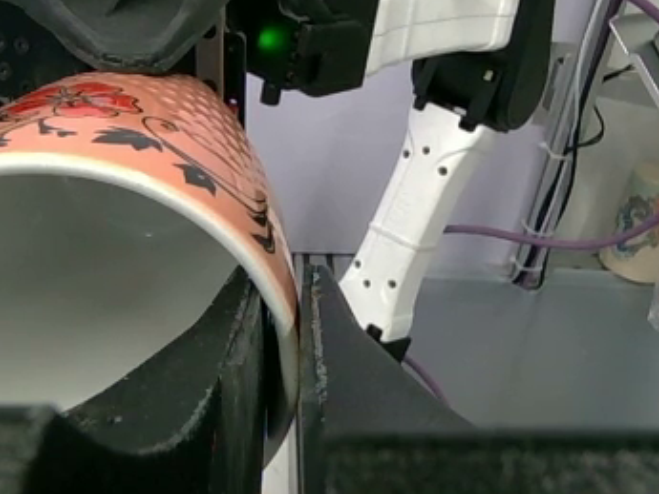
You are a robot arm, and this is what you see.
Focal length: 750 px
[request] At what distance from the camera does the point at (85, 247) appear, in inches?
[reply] ~7.4 inches
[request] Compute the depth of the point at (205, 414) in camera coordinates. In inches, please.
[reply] ~3.0 inches
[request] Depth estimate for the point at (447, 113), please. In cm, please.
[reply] ~58.2 centimetres
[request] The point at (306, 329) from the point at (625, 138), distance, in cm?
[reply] ~95.2 centimetres
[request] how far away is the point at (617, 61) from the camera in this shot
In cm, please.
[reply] ~80.9 centimetres
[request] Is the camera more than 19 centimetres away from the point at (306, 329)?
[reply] No
